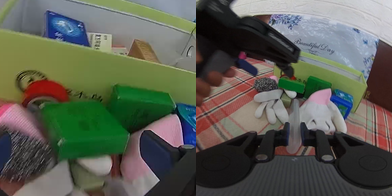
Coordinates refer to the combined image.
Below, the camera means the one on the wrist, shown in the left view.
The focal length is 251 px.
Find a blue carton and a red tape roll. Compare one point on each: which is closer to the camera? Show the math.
Blue carton: pixel (65, 29), depth ≈ 30.0 cm
Red tape roll: pixel (45, 91), depth ≈ 23.3 cm
Comparison: 23.3 < 30.0
Answer: red tape roll
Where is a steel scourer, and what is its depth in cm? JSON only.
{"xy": [18, 155], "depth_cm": 18.0}
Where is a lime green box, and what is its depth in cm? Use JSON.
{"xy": [112, 67], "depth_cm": 22.9}
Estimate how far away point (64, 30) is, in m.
0.30
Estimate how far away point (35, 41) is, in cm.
21.5
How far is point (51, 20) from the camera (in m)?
0.30
